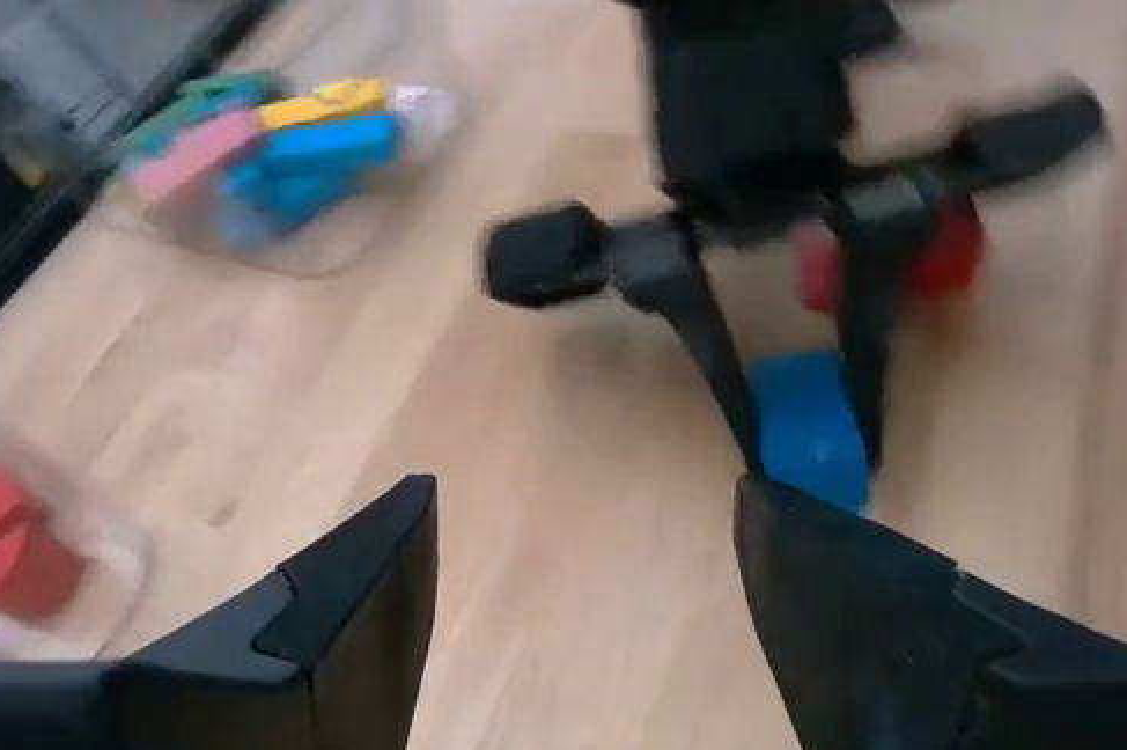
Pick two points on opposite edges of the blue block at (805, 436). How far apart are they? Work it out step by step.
Physical size: about 3.0 cm
Edge pixels: (762, 446), (855, 425)
Size in the image = sqrt((855 - 762)^2 + (446 - 425)^2) = 95 px
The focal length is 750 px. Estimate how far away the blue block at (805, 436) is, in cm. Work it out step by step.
Depth = focal length * physical size / size in the image = 750 * 3.0 / 95 = 23.7 cm
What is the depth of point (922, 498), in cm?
24.2
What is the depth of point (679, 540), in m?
0.256
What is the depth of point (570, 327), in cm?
32.2
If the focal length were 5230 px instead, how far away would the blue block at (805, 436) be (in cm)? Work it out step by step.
Depth = focal length * physical size / size in the image = 5230 * 3.0 / 95 = 165.2 cm
